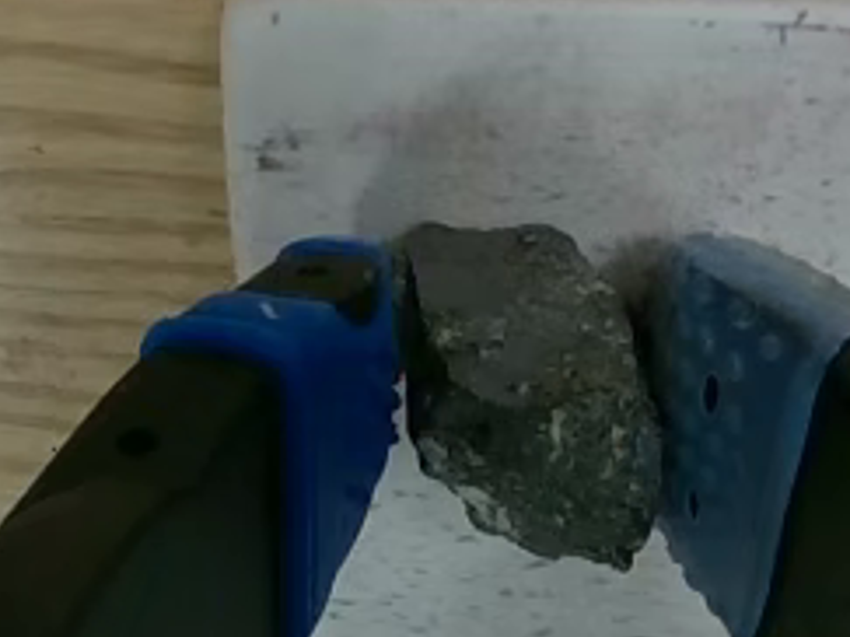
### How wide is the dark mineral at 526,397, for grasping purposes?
2.1 cm

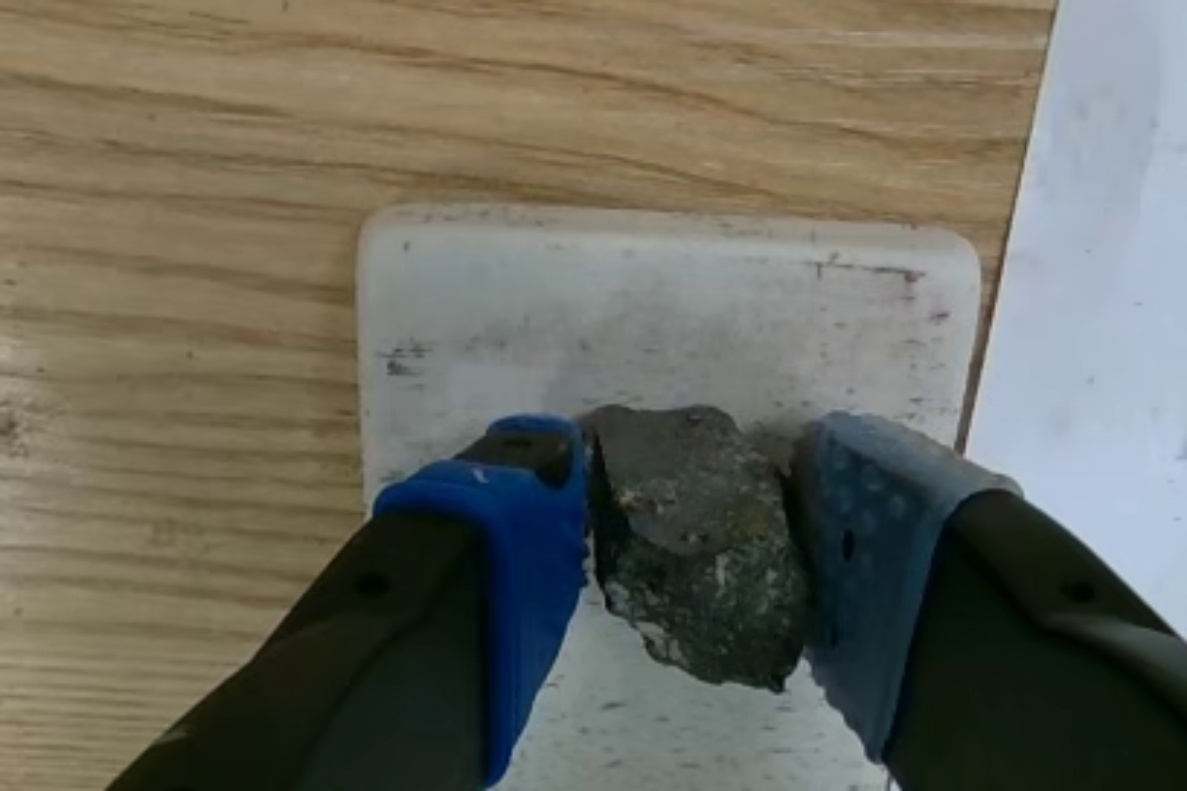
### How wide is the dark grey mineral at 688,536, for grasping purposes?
2.3 cm

